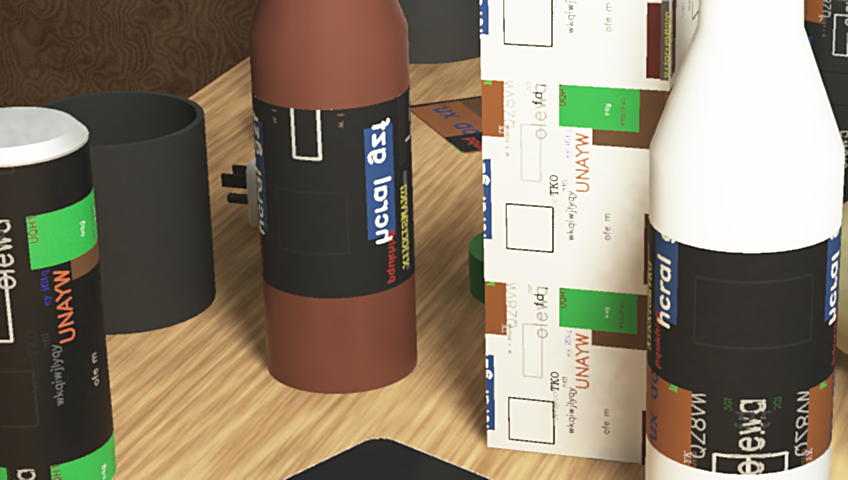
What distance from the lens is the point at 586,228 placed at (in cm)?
75.2

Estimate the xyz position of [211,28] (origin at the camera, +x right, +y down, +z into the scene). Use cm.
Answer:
(-21.0, -20.9, 215.6)

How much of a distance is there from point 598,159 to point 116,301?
247mm

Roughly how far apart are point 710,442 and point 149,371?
271mm

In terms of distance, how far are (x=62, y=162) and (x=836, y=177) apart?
0.819 ft

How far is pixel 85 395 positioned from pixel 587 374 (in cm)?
17.6

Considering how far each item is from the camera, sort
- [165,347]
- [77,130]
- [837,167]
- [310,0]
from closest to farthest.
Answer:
[837,167], [77,130], [310,0], [165,347]

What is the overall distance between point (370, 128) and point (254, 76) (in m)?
0.05

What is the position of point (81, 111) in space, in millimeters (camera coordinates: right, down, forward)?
(-148, -55, 938)

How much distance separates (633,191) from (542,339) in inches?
2.62

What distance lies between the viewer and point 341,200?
81.2 cm

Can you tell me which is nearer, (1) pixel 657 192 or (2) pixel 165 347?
(1) pixel 657 192

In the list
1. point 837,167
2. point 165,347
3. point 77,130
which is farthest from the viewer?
point 165,347

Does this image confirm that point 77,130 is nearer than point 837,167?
No

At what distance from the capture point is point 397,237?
0.83 metres

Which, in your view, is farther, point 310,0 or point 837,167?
point 310,0

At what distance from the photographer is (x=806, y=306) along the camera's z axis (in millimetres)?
667

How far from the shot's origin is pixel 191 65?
7.145ft

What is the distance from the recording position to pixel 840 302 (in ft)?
2.69

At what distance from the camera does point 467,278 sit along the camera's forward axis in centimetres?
94.8

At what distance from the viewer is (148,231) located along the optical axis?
888mm

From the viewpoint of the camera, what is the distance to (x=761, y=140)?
64.8 centimetres

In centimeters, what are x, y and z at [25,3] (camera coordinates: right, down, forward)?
(-40.6, -24.1, 221.6)
